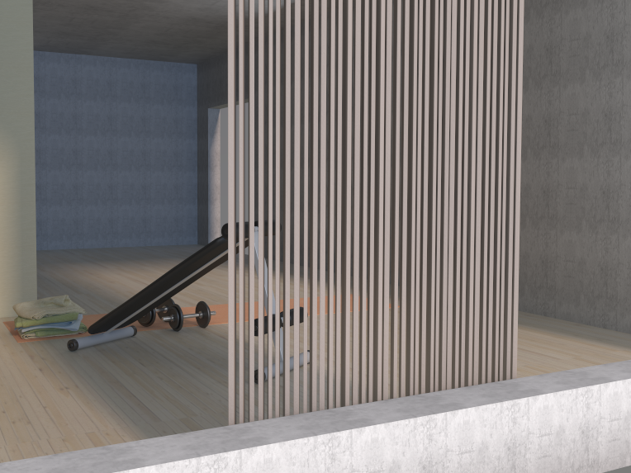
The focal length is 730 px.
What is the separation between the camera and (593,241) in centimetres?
491

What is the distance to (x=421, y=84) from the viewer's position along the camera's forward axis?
7.65 ft

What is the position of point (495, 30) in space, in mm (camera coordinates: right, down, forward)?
(607, -693, 2475)

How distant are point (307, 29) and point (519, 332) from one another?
3.16m

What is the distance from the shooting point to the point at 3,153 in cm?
498

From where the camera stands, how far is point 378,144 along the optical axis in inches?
89.9

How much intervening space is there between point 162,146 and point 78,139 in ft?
4.05

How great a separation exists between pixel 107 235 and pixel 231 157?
9.03 m

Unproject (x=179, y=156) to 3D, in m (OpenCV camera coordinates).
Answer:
(-2.07, -1.22, 11.07)

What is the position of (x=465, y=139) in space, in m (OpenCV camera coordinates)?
(0.50, -0.32, 2.44)

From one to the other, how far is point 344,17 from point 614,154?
10.2ft

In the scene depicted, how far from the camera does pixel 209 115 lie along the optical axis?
10.8m

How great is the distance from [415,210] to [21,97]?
3.66 metres

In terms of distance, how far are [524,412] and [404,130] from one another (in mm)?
974

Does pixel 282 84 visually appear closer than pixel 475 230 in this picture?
No

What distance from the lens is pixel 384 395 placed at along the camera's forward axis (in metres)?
2.34

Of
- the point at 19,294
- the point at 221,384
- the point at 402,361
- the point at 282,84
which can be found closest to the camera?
the point at 402,361

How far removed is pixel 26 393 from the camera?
324 cm

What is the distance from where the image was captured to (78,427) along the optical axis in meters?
2.80

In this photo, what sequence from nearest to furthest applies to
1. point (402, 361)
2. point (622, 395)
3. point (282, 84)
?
point (402, 361)
point (622, 395)
point (282, 84)

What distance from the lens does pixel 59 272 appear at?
7.60 metres

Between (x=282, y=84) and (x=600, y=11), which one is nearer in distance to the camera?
(x=600, y=11)
